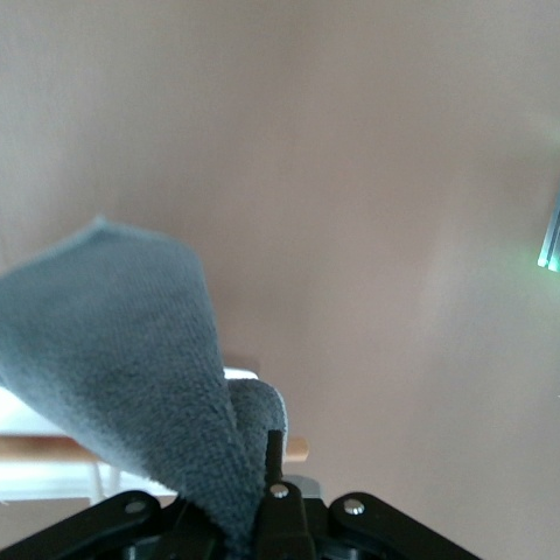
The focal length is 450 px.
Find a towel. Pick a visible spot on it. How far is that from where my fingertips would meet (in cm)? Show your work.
Where the fingertips would meet: at (257, 456), depth: about 16.4 cm
Towel: at (97, 331), depth: about 15.9 cm
Ahead = object depth - fingertip depth = 15.9 - 16.4 = -0.5 cm
Right of the fingertips: about -5.6 cm
Down from the fingertips: about -4.6 cm
Straight-line distance = sqrt(ahead^2 + right^2 + down^2) = sqrt((-0.5)^2 + (-5.6)^2 + (-4.6)^2) = 7.3 cm
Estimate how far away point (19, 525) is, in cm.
31.0
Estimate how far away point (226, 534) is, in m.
0.102
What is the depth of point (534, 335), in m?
0.543
